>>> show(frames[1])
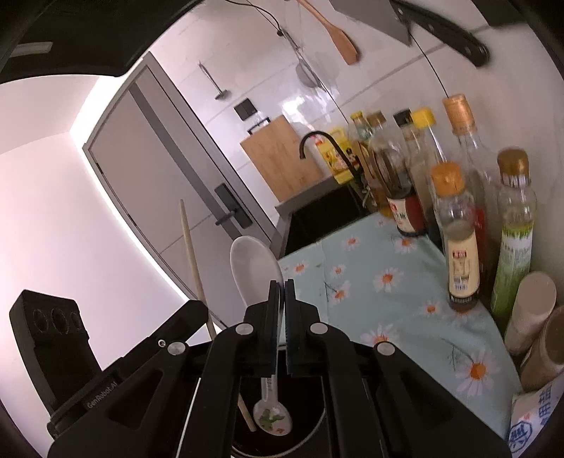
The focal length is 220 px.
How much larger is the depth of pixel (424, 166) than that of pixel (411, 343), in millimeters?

About 37 millimeters.

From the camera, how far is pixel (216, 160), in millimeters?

About 1058 millimeters.

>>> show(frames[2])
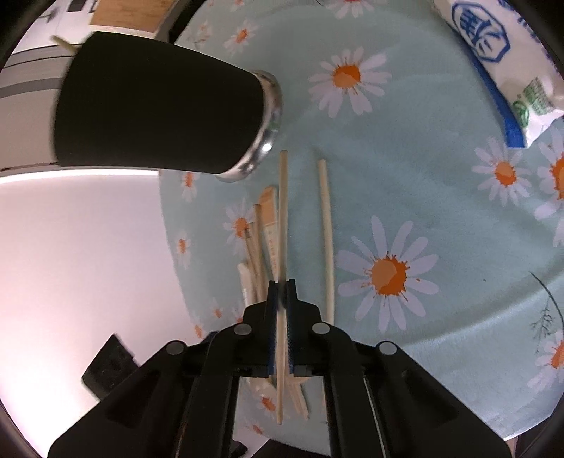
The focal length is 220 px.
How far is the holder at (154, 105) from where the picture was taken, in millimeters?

About 98 millimeters.

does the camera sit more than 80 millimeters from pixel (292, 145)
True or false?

True.

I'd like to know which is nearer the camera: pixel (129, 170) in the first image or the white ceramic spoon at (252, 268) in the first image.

The white ceramic spoon at (252, 268) in the first image.

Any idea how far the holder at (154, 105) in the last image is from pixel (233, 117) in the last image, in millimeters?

About 60 millimeters.

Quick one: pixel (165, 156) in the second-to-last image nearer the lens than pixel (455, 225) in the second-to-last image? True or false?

False.

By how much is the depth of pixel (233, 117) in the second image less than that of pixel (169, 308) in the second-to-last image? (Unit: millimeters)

1260 millimeters.

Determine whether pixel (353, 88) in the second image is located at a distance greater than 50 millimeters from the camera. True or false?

True.

